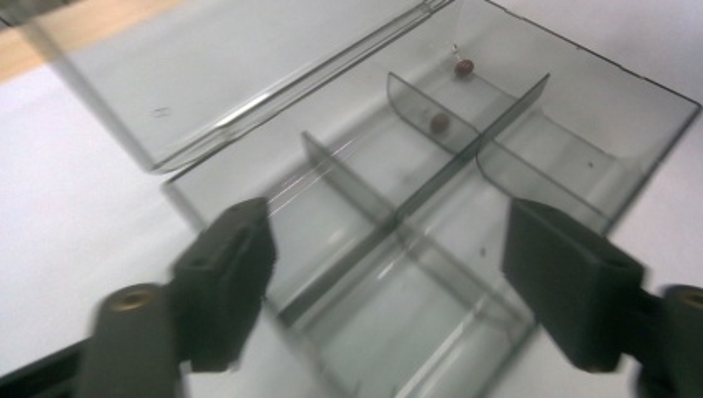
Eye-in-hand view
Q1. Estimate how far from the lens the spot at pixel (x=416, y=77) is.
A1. ~0.219 metres.

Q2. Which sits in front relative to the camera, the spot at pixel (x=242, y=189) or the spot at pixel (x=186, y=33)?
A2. The spot at pixel (x=242, y=189).

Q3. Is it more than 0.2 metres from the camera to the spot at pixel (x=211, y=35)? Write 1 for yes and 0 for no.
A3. 1

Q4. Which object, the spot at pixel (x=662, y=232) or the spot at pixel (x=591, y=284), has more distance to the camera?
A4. The spot at pixel (x=662, y=232).

